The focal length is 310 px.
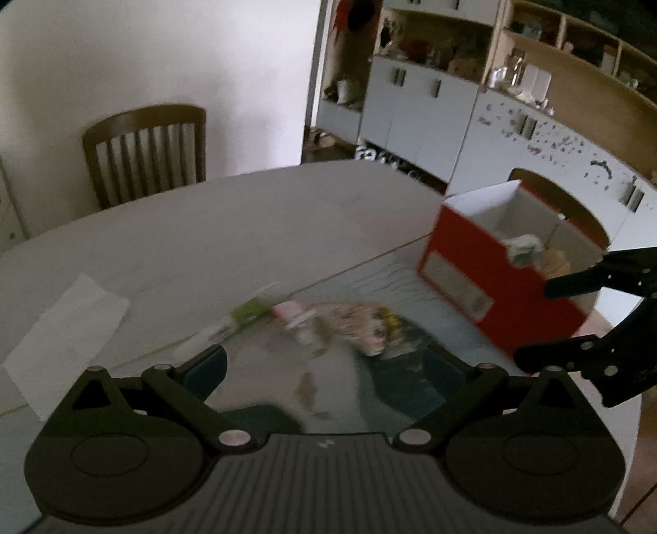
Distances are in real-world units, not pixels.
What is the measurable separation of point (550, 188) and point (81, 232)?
125.1 centimetres

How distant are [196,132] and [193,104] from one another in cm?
10.1

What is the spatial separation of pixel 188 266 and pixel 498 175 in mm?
2027

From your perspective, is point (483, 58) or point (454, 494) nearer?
point (454, 494)

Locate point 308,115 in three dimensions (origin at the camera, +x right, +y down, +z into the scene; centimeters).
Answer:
(-18.1, -164.0, 289.9)

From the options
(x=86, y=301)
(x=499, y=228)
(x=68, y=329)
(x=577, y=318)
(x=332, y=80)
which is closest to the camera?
(x=577, y=318)

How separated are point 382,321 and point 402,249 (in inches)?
6.39

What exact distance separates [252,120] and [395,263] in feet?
3.395

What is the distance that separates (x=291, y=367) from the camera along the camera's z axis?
273mm

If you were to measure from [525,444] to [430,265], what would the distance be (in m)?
0.336

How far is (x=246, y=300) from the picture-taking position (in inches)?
12.70

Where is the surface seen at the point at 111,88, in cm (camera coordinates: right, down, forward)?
(-70.8, -61.0, 69.3)

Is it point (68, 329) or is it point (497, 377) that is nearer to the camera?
point (497, 377)

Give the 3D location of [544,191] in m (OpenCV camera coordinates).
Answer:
(0.752, -0.282, 0.833)

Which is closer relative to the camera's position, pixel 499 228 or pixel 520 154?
pixel 499 228

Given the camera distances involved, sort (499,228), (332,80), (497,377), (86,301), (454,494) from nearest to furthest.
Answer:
1. (454,494)
2. (497,377)
3. (86,301)
4. (499,228)
5. (332,80)

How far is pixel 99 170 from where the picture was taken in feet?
2.622

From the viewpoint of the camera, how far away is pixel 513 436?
0.051 metres

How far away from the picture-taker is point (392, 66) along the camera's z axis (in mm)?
2011

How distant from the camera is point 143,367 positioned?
0.242m

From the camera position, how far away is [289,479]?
0.046m

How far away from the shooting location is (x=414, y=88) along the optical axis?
6.439ft

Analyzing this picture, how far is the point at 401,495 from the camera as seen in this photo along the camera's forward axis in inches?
1.63
